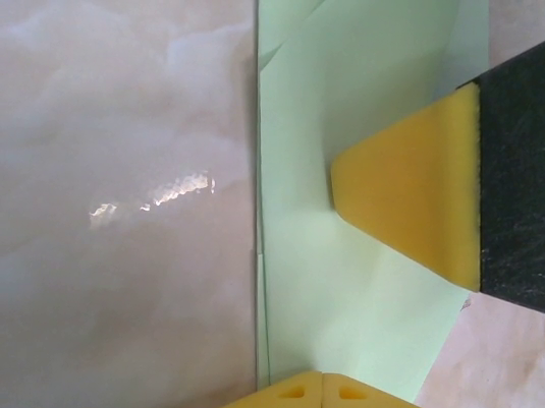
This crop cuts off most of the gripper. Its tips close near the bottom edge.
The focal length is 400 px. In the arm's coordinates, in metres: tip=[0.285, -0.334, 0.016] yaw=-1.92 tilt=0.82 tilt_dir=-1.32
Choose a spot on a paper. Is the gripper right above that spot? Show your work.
Paper: at (353, 309)
Where the gripper would land: (312, 389)
Offset right in the picture ≈ 0.014 m
Offset up in the picture ≈ 0.018 m
Picture right, in the arm's axes = (cos(yaw), sin(yaw)) = (cos(-1.92), sin(-1.92)) = (-0.342, -0.940)
Picture up, in the arm's axes = (-sin(yaw), cos(yaw)) = (0.940, -0.342)
Move = offset right × picture right + offset up × picture up = 0.014 × (-0.342, -0.940) + 0.018 × (0.940, -0.342) = (0.012, -0.019) m
Goal = tip + move = (0.285, -0.334) + (0.012, -0.019) = (0.297, -0.353) m
Length of the move = √(0.012² + (-0.019)²) = 0.022 m
Lined up (within 0.02 m)? 0.022 ≥ 0.02, so no
